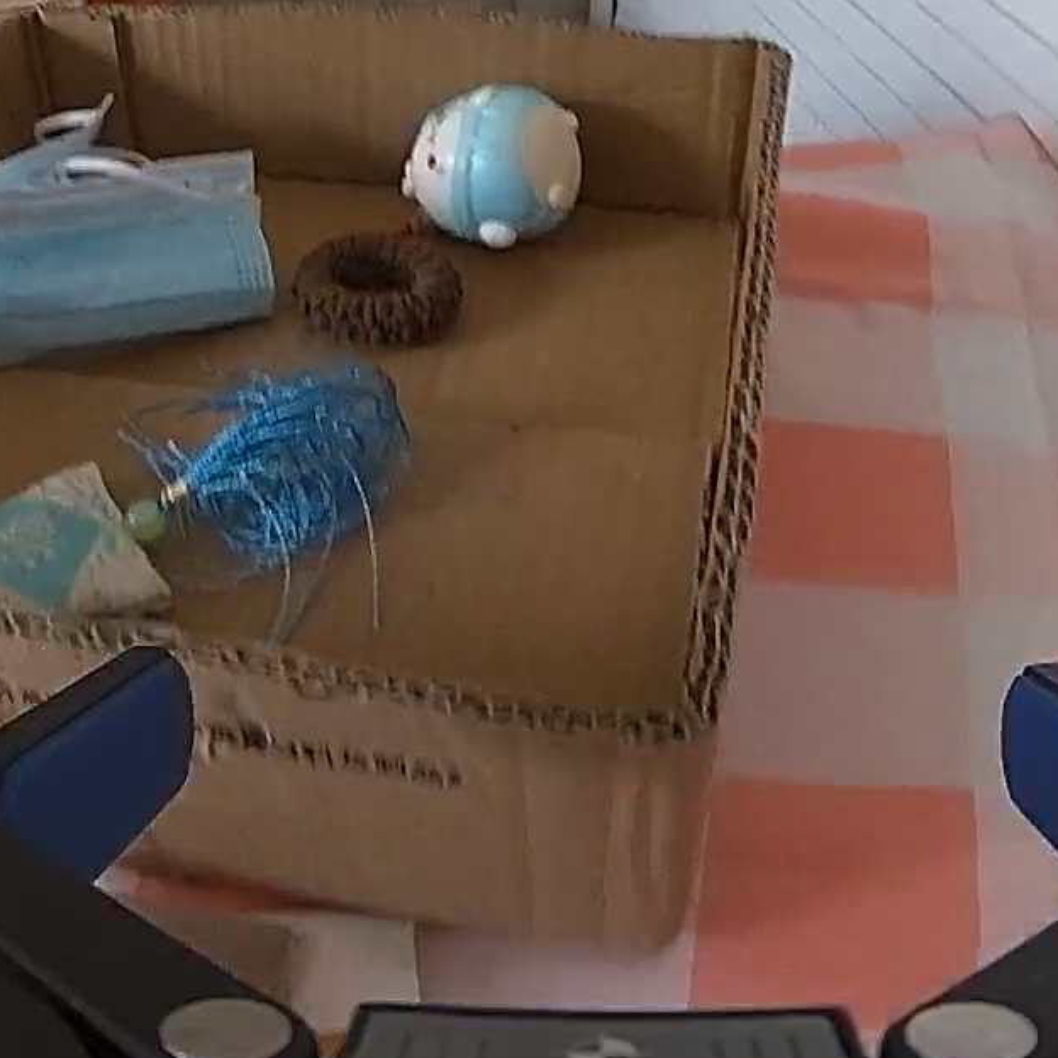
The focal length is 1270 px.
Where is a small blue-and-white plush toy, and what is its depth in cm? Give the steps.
Position in the image: (489, 172)
Edge pixels: (418, 135), (576, 192)
Apparent size = √((576 − 418)² + (192 − 135)²) = 168 px
Actual size ≈ 4.8 cm
Distance = focal length × actual size ÷ apparent size = 1270 × 4.8 ÷ 168 = 36.3 cm
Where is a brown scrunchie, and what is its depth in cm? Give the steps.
Position in the image: (367, 287)
Edge pixels: (292, 289), (462, 289)
Apparent size = 462 − 292 = 170 px
Actual size ≈ 4.6 cm
Distance = focal length × actual size ÷ apparent size = 1270 × 4.6 ÷ 170 = 34.4 cm
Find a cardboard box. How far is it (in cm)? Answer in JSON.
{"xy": [507, 753], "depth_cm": 17.5}
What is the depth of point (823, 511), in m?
0.311
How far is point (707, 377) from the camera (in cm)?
33.0
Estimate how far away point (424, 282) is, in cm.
33.8
